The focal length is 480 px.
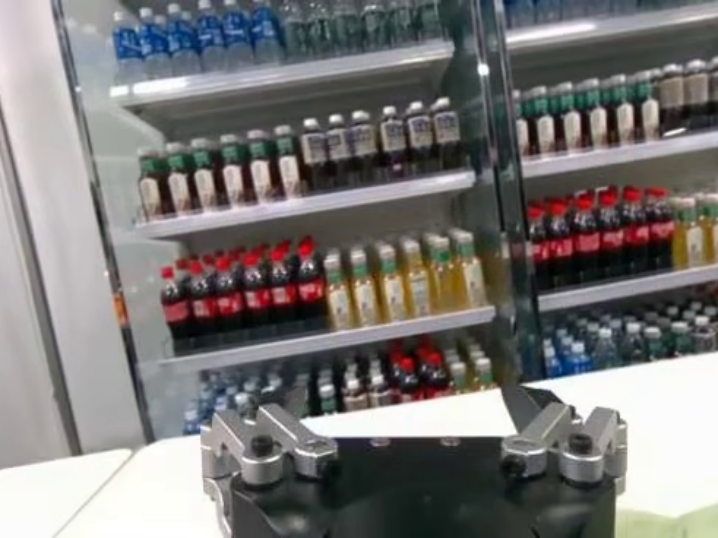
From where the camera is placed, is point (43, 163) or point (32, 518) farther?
point (43, 163)

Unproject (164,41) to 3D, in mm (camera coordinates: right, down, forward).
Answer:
(-503, -588, 1270)

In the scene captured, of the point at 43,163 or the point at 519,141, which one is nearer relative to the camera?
the point at 519,141

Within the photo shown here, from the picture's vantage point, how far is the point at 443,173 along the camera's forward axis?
127.6cm

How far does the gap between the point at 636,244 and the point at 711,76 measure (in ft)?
1.621

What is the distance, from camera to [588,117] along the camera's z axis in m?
1.272

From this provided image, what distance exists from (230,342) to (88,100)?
0.666 metres

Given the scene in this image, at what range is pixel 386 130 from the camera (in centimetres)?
125.7

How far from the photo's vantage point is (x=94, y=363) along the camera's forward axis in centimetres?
190.2

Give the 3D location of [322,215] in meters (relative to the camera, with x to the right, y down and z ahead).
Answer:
(-0.116, -0.170, 1.560)

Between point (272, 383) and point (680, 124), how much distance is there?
1.343 meters

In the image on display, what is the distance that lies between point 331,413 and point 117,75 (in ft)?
3.411

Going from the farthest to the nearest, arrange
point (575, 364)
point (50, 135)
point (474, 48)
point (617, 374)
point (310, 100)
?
point (50, 135)
point (310, 100)
point (575, 364)
point (474, 48)
point (617, 374)

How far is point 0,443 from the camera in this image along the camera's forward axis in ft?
6.290

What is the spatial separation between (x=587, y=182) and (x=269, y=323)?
1.121 metres

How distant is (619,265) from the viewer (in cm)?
129.4

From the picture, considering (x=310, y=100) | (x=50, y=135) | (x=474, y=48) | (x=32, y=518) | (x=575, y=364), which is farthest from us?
(x=50, y=135)

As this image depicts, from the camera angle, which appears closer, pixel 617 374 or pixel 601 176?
pixel 617 374

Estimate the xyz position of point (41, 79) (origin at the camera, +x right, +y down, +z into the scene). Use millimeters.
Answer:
(-1162, -693, 1807)

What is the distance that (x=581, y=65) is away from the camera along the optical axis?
4.766 ft

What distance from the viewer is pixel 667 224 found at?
1.278 m

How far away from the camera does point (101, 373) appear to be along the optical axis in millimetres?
1907

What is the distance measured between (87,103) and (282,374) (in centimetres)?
86.4
